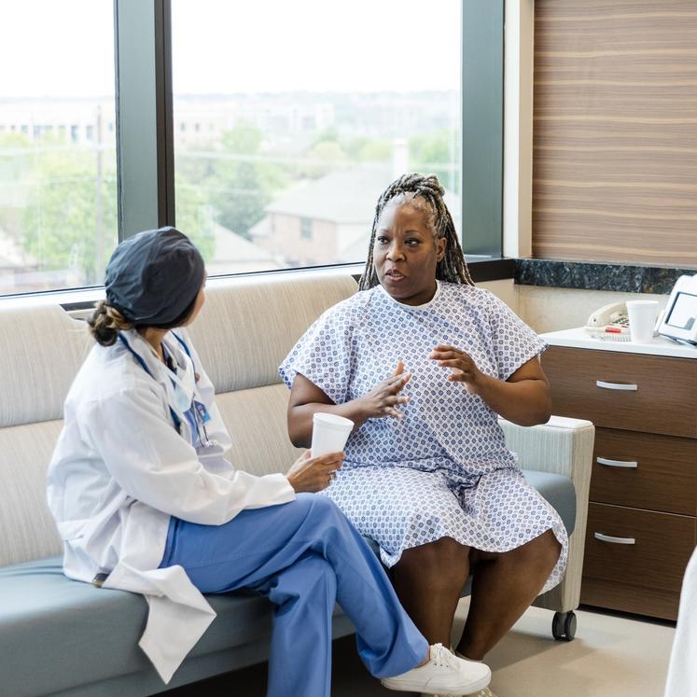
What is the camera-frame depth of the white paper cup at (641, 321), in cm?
357.2
